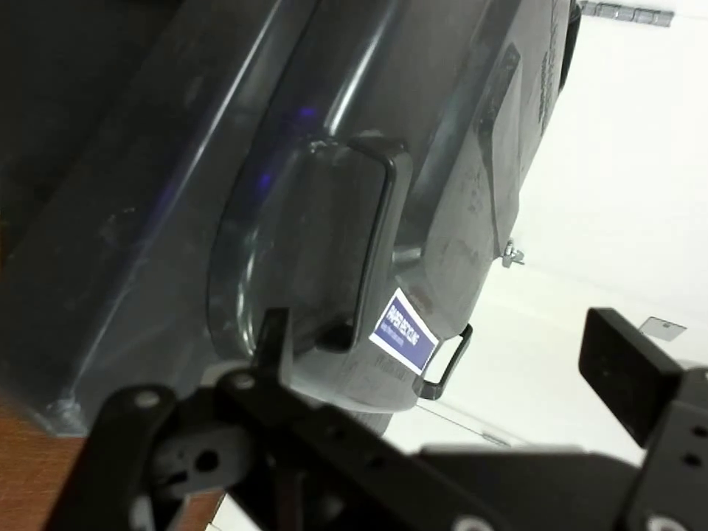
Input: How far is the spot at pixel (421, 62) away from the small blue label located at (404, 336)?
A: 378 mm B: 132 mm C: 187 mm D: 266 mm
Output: C
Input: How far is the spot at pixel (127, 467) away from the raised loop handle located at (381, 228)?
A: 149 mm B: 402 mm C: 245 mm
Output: A
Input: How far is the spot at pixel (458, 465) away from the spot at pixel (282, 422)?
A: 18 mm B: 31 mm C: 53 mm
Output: B
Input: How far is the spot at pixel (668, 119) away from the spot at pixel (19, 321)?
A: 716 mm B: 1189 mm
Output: B
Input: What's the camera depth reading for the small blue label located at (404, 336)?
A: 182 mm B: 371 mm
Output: B
